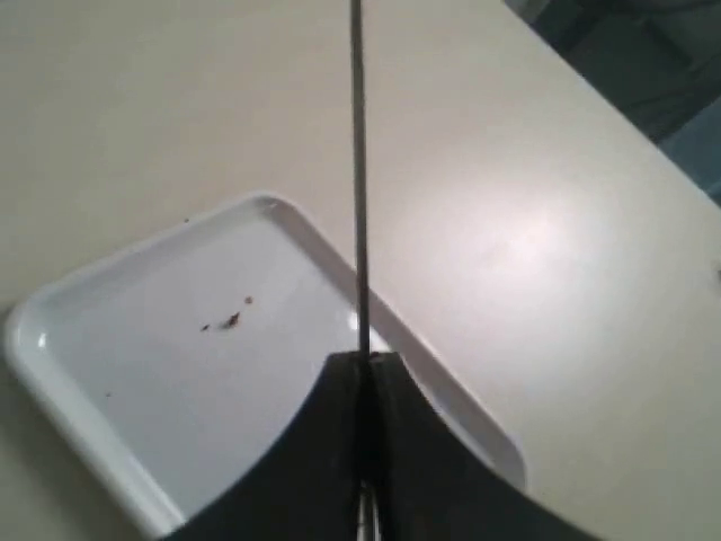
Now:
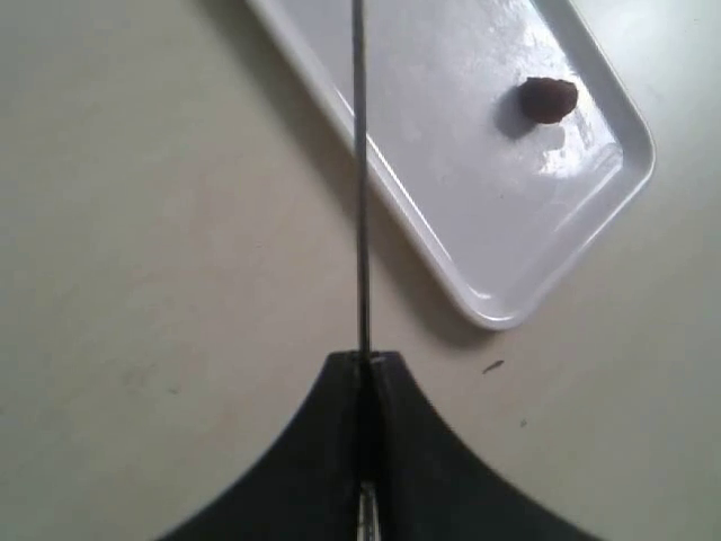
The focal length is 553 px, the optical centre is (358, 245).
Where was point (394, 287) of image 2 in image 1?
out of view
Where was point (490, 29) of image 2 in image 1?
hidden
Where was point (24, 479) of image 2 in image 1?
out of view
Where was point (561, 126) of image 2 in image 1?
hidden
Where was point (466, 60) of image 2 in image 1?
hidden
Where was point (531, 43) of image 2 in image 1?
hidden
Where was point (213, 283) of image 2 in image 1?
out of view
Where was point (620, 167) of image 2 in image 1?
hidden
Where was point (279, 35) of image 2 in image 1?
[91, 464]
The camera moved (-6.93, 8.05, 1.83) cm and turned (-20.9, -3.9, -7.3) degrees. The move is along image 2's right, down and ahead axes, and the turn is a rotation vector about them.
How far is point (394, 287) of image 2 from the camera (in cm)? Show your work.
Match in image 1: out of view, so can't triangulate
Depth by eye: about 25.9 cm
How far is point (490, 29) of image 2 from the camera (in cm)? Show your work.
Match in image 1: hidden, so can't triangulate
Depth by eye: about 31.7 cm
